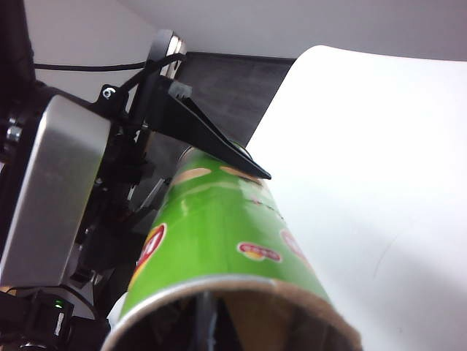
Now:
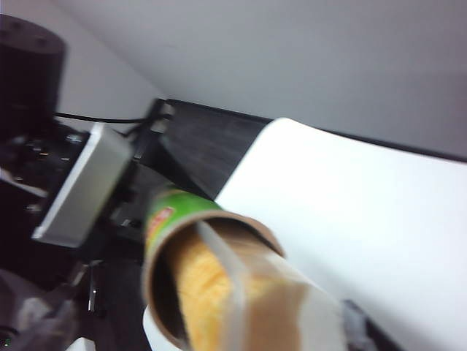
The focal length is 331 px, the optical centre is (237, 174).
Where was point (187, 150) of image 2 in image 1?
[212, 103]
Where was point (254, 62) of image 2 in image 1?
out of view
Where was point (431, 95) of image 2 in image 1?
out of view
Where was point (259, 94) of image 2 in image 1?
[283, 32]
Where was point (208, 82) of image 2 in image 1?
[226, 27]
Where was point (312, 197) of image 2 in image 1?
[360, 129]
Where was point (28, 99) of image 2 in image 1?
moved
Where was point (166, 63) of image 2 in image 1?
[180, 11]
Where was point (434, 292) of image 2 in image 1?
out of view
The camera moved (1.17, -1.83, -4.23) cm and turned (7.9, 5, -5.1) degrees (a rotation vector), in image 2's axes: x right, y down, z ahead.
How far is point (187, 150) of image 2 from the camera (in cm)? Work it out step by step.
In image 1: (212, 103)
Lens distortion: small
With the camera's turn undone = (212, 103) rotated by (-7.9, -5, 5.1) degrees = (188, 146)
Shift in y = 146 - 150 = -4 px, too small to triangulate
Depth by eye ≈ 226.8 cm
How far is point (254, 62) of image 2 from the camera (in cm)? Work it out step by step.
In image 1: out of view, so can't triangulate
Depth by eye ≈ 129.3 cm
